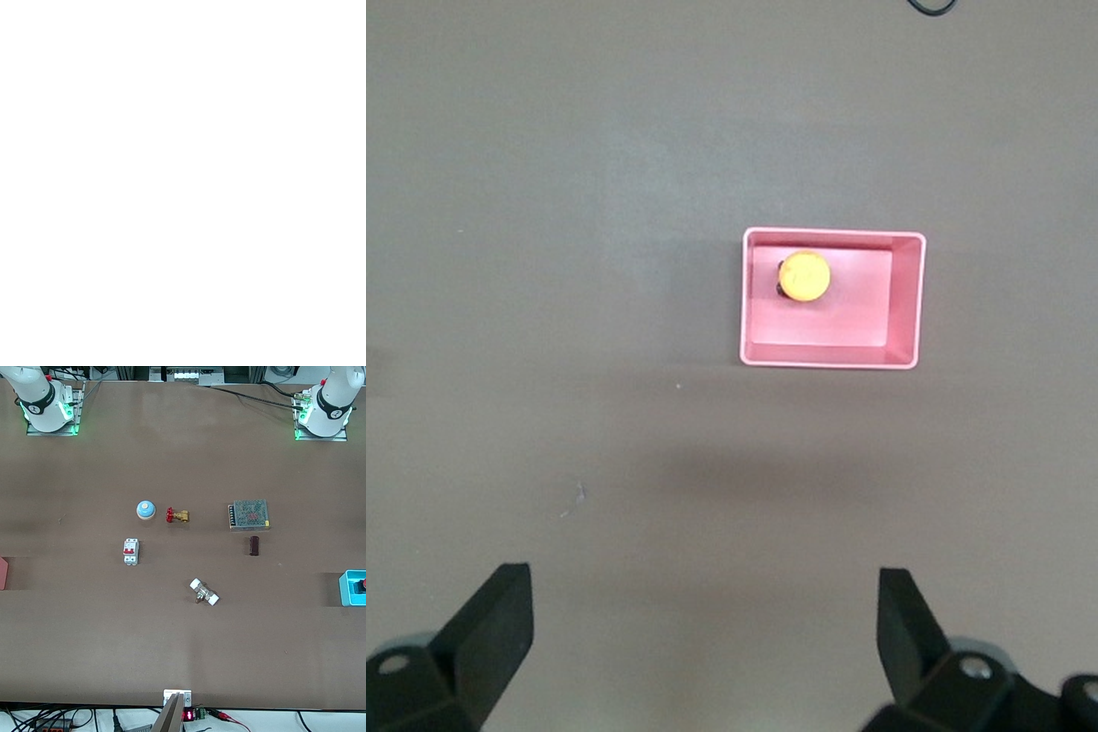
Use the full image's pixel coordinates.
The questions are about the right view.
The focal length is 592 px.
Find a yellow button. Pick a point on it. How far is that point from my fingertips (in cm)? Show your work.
Where the fingertips would meet: pixel (710, 583), depth ≈ 16.4 cm
Yellow button: pixel (804, 278), depth ≈ 45.3 cm
Ahead = object depth - fingertip depth = 45.3 - 16.4 = 28.9 cm
Right of the fingertips ≈ 5.3 cm
Down from the fingertips ≈ -12.9 cm
Total distance = √(ahead² + right² + down²) = √(28.9² + 5.3² + (-12.9)²) = 32.1 cm
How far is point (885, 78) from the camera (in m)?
0.512
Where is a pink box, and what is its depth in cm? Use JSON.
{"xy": [909, 297], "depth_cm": 48.9}
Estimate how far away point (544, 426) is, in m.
0.554
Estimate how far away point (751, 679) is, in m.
0.600
